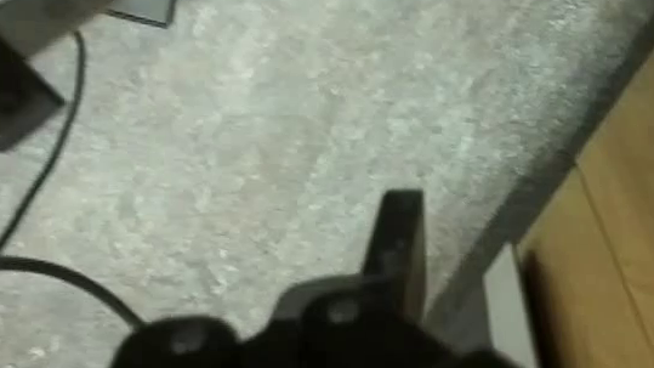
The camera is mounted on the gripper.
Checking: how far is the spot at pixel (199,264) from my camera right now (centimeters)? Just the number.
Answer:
105.1
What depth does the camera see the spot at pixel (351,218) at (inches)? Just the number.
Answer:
39.9
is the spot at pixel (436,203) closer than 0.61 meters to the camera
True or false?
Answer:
false
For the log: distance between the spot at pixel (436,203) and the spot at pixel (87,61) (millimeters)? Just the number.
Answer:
396
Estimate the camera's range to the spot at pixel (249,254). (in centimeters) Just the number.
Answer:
104.1
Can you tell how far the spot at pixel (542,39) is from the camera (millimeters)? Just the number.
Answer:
914
